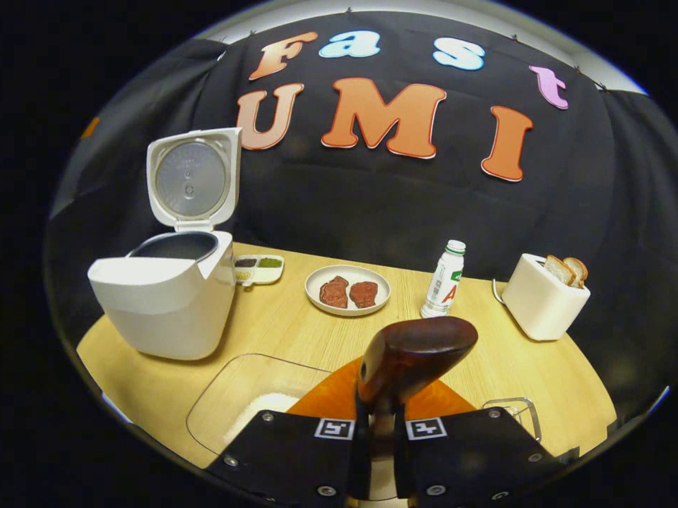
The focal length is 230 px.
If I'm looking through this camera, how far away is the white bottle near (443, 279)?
40.9 cm
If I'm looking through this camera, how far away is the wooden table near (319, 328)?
43.2 cm
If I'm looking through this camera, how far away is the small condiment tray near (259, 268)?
64.5 cm
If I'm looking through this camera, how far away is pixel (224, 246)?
40.6 cm
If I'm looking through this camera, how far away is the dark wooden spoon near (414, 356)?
5.6 cm
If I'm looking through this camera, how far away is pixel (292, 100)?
62.4 cm
